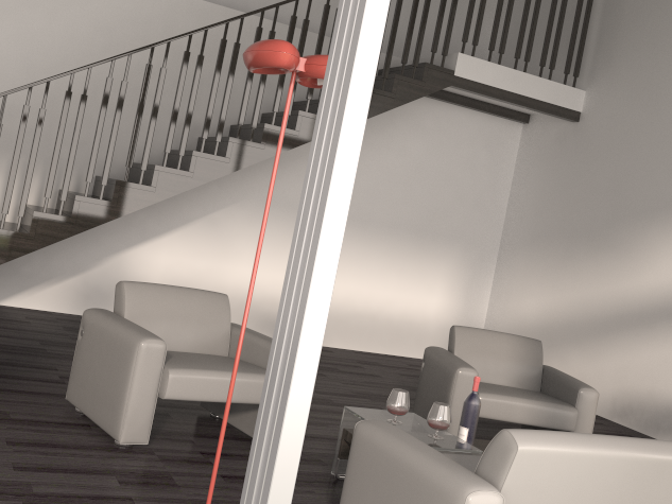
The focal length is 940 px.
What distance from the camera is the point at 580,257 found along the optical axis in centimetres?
885

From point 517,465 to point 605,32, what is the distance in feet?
23.2

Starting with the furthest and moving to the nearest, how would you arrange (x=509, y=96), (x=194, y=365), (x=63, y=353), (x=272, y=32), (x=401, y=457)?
1. (x=509, y=96)
2. (x=272, y=32)
3. (x=63, y=353)
4. (x=194, y=365)
5. (x=401, y=457)

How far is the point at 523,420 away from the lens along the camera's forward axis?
5609mm

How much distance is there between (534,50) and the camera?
10.1 m

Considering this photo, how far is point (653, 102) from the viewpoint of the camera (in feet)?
27.1

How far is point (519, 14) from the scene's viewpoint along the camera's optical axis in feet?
34.5

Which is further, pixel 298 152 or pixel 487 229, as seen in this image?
pixel 487 229

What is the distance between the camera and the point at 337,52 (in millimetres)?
2105

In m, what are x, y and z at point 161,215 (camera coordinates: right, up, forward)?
(-1.58, 0.33, 8.70)

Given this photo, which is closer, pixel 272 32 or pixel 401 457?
pixel 401 457

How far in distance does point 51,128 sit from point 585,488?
6.41m

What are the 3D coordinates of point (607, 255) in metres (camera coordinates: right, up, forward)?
(2.49, -0.03, 8.49)

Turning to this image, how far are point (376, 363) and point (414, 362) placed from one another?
72cm

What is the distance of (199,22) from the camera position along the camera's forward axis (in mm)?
8630

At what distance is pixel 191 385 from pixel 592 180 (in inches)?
215

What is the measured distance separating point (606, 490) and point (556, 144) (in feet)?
22.3

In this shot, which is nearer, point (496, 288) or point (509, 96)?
point (509, 96)

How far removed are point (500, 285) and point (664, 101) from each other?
9.13 feet

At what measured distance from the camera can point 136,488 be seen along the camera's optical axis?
4005 millimetres

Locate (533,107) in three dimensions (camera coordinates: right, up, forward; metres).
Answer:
(1.92, 1.40, 8.97)

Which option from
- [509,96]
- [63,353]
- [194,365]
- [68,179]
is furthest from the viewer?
[509,96]

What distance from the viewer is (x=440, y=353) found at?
239 inches
